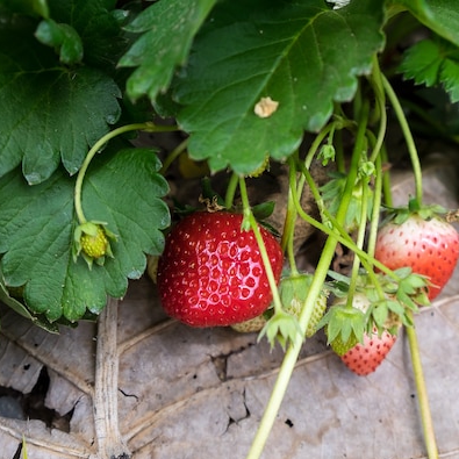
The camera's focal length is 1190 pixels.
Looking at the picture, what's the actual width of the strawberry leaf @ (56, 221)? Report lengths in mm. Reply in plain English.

Maybe 49 millimetres.

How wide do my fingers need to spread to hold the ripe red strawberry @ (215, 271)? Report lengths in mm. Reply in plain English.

About 36 millimetres across.

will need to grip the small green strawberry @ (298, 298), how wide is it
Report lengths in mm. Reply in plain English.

Roughly 17 millimetres.

